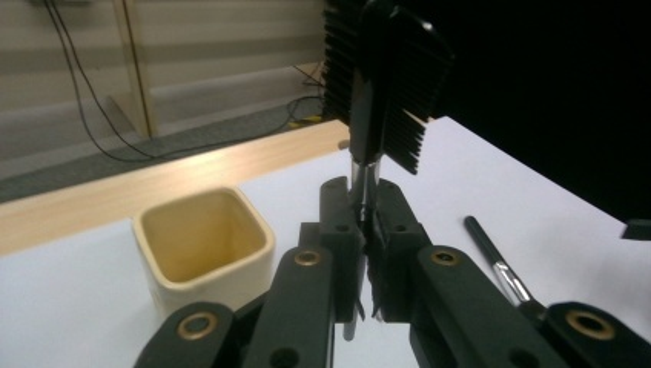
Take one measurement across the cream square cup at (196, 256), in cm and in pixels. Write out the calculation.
Real span: about 8.2 cm
Opposite edges: (146, 270), (272, 236)
Apparent span = sqrt((272 - 146)^2 + (270 - 236)^2) = 131 px
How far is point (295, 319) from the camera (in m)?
0.055
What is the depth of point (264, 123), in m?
1.795
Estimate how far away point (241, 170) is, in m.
0.477
